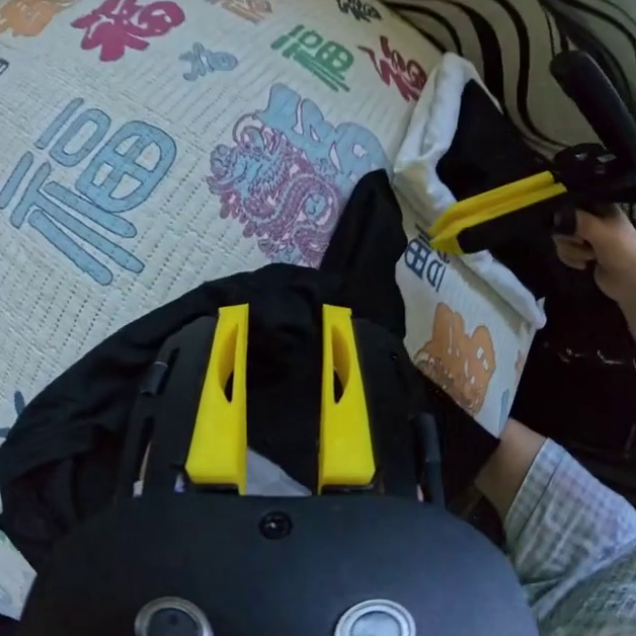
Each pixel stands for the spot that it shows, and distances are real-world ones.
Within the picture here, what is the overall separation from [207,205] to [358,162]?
7.34 inches

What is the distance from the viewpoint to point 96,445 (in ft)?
0.643

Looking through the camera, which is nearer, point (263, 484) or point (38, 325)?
point (38, 325)

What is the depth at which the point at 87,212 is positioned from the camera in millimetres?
194

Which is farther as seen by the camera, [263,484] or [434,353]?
[434,353]

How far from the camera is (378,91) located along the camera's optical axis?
1.077 ft

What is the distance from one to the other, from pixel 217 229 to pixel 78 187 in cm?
14.6

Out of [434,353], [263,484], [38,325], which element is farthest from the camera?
[434,353]

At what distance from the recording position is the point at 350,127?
1.004ft

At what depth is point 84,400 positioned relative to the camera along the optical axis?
0.629 feet

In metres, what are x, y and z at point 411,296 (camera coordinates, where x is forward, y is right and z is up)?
(0.346, 0.117, 0.026)

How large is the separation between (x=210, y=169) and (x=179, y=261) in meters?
0.097

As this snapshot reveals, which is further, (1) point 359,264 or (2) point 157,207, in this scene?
(1) point 359,264

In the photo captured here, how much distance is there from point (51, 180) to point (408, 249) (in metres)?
0.406

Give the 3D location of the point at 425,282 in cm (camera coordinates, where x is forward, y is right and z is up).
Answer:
(35.6, 14.1, 4.5)

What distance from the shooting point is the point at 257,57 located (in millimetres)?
252

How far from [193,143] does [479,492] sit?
0.751 metres

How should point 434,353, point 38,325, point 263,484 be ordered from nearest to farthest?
point 38,325 < point 263,484 < point 434,353

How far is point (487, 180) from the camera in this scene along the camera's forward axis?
1.028 ft

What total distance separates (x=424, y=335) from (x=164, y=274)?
0.311 m

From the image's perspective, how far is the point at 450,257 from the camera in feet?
1.238

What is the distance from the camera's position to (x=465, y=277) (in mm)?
393

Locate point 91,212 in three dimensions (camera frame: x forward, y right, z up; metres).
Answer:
(0.195, -0.205, 0.096)
